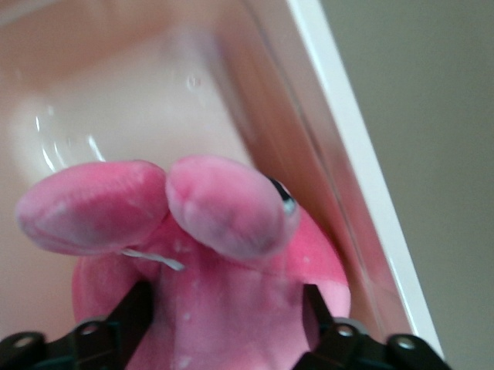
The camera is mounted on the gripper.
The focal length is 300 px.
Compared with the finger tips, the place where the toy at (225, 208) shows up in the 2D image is higher.
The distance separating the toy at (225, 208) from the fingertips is 0.070 m.
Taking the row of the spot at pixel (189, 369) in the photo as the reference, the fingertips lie above it.
